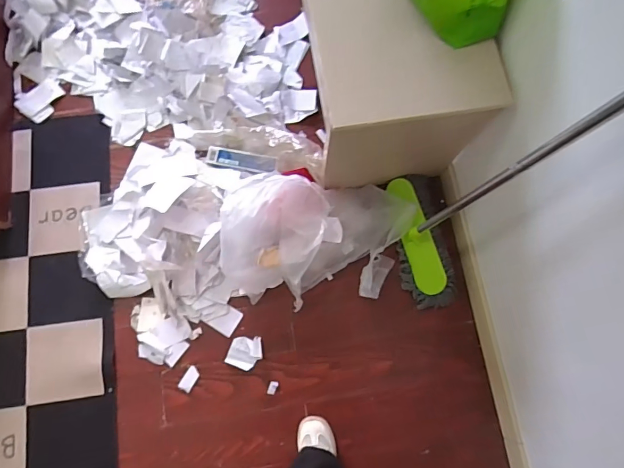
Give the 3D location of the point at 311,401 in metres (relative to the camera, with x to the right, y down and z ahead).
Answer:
(-0.001, 0.486, 1.206)

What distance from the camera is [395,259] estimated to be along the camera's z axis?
129.8 cm

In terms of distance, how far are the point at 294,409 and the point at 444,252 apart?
24.95 inches

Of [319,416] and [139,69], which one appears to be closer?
[319,416]

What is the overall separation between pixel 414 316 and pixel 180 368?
708 millimetres

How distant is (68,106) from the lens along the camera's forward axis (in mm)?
1396

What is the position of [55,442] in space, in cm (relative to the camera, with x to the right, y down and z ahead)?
(-73.1, 59.3, 117.7)

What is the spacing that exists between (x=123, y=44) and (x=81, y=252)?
0.731 meters

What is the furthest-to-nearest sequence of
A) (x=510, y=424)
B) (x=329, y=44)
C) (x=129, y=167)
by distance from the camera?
(x=129, y=167)
(x=510, y=424)
(x=329, y=44)

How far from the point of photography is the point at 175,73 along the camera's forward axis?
4.550 feet

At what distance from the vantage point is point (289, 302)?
1.253m

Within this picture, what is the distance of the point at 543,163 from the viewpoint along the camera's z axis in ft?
3.171

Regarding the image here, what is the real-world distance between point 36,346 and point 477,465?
1.306m

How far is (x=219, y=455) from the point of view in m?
1.166

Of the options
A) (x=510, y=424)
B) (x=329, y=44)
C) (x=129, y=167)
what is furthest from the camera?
(x=129, y=167)

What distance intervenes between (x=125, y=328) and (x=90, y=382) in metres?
0.178

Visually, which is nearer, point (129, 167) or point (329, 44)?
point (329, 44)

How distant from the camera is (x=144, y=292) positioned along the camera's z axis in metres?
1.248

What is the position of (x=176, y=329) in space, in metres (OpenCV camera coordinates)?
(-0.402, 0.286, 1.235)

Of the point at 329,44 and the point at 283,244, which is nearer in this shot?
the point at 329,44

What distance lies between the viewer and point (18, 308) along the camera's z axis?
1245mm

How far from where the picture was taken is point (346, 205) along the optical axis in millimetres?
1291

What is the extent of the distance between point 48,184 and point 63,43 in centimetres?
49.1
